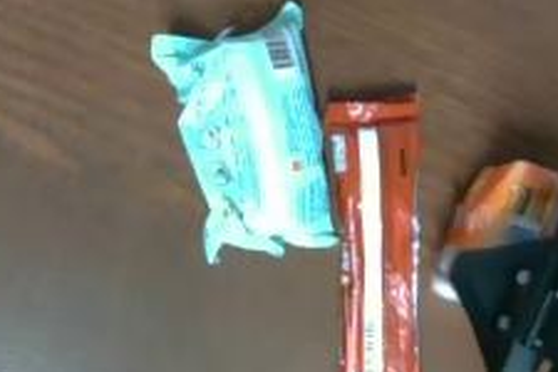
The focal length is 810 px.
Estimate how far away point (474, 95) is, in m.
0.438
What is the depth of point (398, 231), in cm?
41.3
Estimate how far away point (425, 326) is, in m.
0.442
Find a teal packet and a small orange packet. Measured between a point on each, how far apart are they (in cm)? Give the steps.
Teal packet: at (236, 75), depth ~ 38.5 cm
Small orange packet: at (370, 127), depth ~ 41.2 cm
Difference in the image plane ~ 7.1 cm
Depth difference = 41.2 - 38.5 = 2.7 cm
Total distance = sqrt(difference in the image plane**2 + depth difference**2) = sqrt(7.1**2 + 2.7**2) = 7.6 cm
